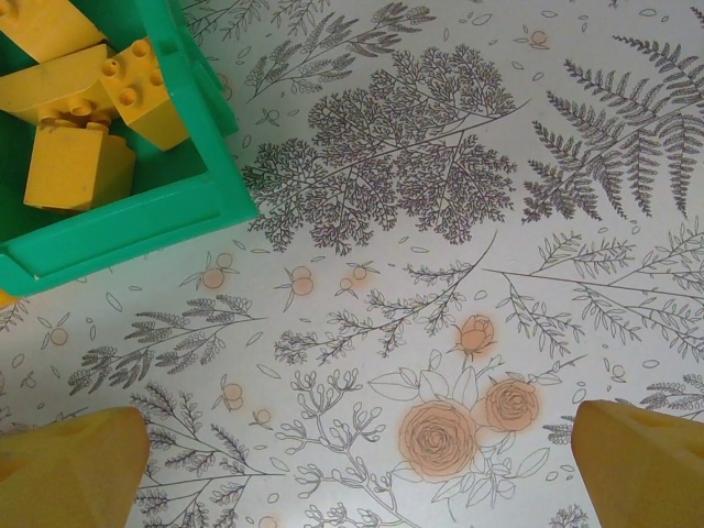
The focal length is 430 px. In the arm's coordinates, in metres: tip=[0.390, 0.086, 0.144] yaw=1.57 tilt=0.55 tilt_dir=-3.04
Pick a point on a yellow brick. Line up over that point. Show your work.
Yellow brick: pixel (47, 28)
Spot straight below the gripper: (374, 360)
Gap right in the picture ≈ -0.149 m
Gap up in the picture ≈ 0.160 m
Picture right, in the arm's axes = (cos(yaw), sin(yaw)) = (cos(1.57), sin(1.57)) = (0.001, 1.000)
Picture up, in the arm's axes = (-sin(yaw), cos(yaw)) = (-1.000, 0.001)
Move = gap right × picture right + gap up × picture up = -0.149 × (0.001, 1.000) + 0.160 × (-1.000, 0.001) = (-0.160, -0.149) m
Goal = tip + move = (0.390, 0.086) + (-0.160, -0.149) = (0.230, -0.063) m
Length of the move = √((-0.160)² + (-0.149)²) = 0.219 m
Lined up to begin with (within 0.02 m)? 0.219 ≥ 0.02, so no
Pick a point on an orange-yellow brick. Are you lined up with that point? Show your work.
Orange-yellow brick: pixel (81, 169)
Spot straight below the gripper: (374, 360)
Gap right in the picture ≈ -0.132 m
Gap up in the picture ≈ 0.092 m
Picture right, in the arm's axes = (cos(yaw), sin(yaw)) = (cos(1.57), sin(1.57)) = (0.001, 1.000)
Picture up, in the arm's axes = (-sin(yaw), cos(yaw)) = (-1.000, 0.001)
Move = gap right × picture right + gap up × picture up = -0.132 × (0.001, 1.000) + 0.092 × (-1.000, 0.001) = (-0.092, -0.132) m
Goal = tip + move = (0.390, 0.086) + (-0.092, -0.132) = (0.298, -0.046) m
Length of the move = √((-0.092)² + (-0.132)²) = 0.161 m
Lined up (within 0.02 m)? 0.161 ≥ 0.02, so no
